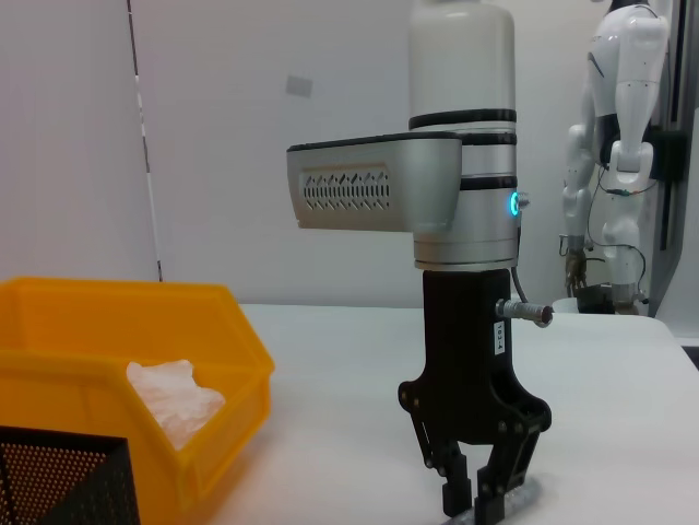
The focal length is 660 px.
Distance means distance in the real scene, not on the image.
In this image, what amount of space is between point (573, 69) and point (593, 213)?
500 millimetres

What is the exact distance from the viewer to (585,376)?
595 millimetres

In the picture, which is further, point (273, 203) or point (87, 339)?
point (273, 203)

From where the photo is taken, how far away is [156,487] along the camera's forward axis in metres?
0.379

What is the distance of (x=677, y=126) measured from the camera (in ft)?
6.149

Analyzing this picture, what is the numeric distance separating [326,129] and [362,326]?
0.234 m

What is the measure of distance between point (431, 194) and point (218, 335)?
245mm

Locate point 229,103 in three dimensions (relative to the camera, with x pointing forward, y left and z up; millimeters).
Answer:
(791, 132, 191)

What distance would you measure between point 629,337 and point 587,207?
5.733 ft

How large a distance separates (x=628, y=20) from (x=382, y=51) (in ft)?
4.288

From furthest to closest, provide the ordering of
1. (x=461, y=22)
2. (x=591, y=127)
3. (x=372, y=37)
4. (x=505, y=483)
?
(x=591, y=127)
(x=372, y=37)
(x=505, y=483)
(x=461, y=22)

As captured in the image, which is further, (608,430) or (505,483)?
(608,430)

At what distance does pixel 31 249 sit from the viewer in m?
0.625

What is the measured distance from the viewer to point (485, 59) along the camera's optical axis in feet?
1.011

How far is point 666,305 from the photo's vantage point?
77.60 inches

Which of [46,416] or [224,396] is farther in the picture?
[224,396]

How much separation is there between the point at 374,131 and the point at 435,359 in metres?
0.463

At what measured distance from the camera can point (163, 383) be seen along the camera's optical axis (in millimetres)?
470

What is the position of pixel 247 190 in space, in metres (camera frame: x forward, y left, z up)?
(0.814, 0.116, 0.091)

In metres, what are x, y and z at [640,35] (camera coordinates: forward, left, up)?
(1.727, -0.768, 0.590)

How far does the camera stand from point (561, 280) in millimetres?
2513

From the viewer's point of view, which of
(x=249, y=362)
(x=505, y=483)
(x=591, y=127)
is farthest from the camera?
(x=591, y=127)

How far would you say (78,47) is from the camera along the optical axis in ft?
2.276
